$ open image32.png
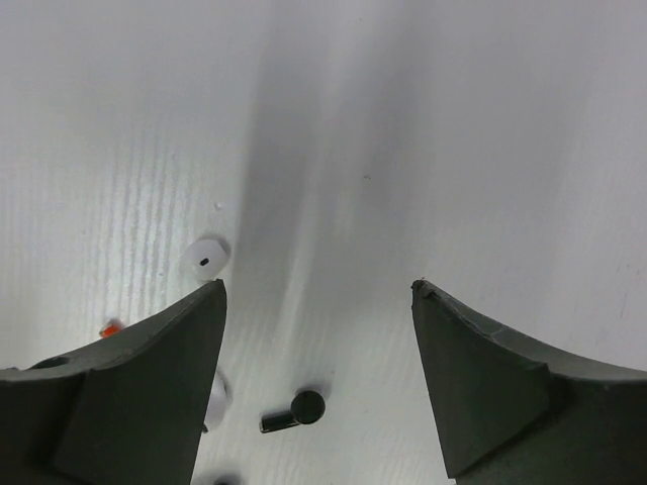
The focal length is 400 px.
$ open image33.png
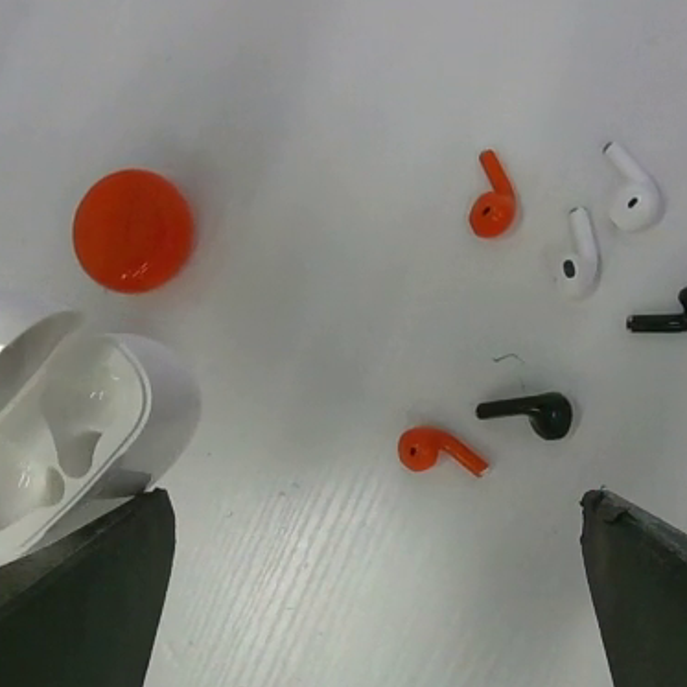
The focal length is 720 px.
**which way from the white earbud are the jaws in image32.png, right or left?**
right

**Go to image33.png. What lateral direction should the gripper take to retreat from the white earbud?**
left

